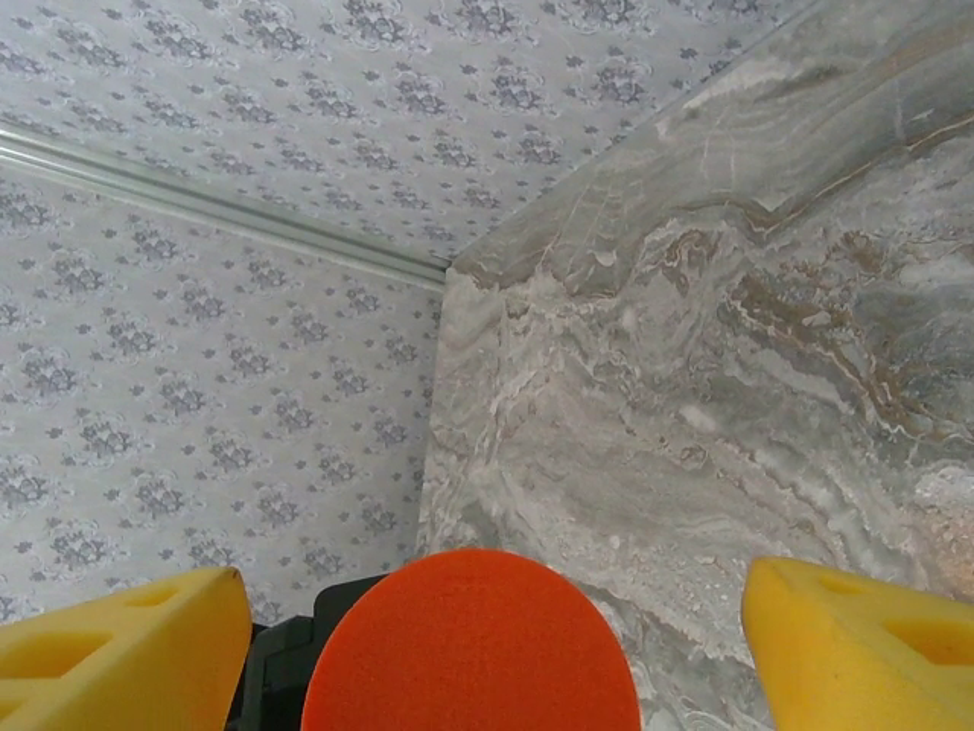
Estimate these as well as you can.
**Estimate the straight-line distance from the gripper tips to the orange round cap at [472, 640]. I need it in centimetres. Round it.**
1

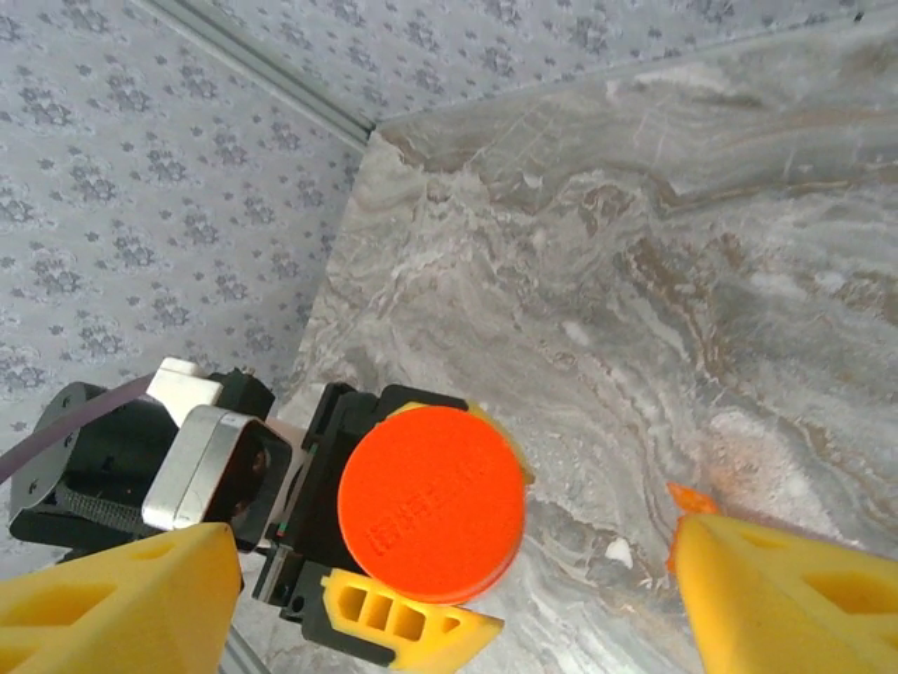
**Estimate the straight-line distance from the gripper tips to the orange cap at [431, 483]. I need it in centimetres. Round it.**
5

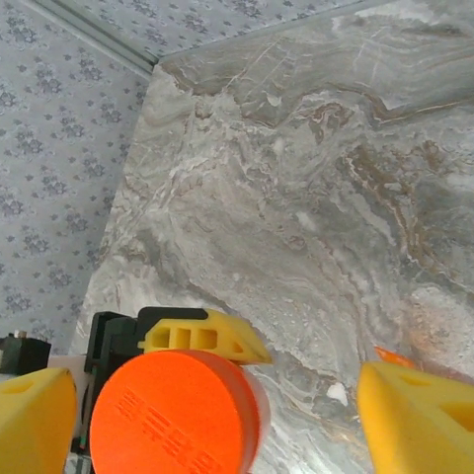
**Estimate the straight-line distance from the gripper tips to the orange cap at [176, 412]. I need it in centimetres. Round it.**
3

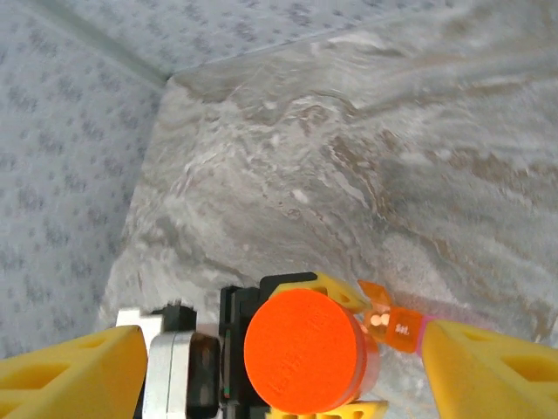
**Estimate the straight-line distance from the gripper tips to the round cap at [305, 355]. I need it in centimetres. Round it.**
5

